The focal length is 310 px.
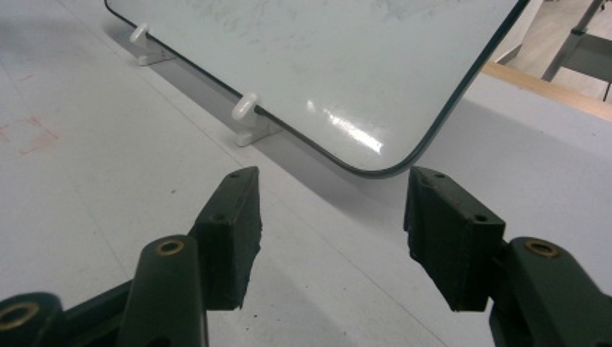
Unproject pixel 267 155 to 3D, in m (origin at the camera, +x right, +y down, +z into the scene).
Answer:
(-0.028, -0.013, 0.232)

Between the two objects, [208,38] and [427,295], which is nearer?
[427,295]

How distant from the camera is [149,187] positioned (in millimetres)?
204

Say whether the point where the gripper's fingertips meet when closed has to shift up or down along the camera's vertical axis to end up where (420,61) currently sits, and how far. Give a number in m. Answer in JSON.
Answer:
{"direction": "up", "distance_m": 0.071}

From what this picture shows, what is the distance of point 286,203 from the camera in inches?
7.91

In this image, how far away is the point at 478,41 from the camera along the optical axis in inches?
6.72

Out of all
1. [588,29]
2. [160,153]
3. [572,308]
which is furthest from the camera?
[588,29]

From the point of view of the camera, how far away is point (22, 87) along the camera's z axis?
0.276 m

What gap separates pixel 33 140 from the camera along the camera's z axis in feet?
0.748

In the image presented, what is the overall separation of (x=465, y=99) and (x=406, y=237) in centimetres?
19.8

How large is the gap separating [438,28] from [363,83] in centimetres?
5.2

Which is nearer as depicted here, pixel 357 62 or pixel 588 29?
pixel 357 62

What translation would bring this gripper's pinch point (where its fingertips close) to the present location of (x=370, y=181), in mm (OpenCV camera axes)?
(37, -1, 108)

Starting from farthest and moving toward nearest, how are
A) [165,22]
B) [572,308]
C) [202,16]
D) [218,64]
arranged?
[165,22], [202,16], [218,64], [572,308]

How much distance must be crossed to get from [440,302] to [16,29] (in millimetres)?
501

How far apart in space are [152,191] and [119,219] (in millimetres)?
26

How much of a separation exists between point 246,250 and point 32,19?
485mm

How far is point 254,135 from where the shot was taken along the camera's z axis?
23.7 centimetres

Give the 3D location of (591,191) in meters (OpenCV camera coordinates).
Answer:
(0.210, 0.014, 0.229)

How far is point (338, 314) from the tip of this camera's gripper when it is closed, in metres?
0.075

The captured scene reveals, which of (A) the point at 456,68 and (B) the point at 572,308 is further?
(A) the point at 456,68

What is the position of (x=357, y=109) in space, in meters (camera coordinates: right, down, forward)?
(0.031, -0.039, 0.191)

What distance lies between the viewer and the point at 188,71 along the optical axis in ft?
1.035

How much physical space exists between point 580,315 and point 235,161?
202 millimetres

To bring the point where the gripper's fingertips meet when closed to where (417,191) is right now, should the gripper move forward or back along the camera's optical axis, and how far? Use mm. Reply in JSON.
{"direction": "back", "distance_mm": 22}

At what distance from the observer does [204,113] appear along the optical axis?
266mm

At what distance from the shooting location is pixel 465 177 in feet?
0.756
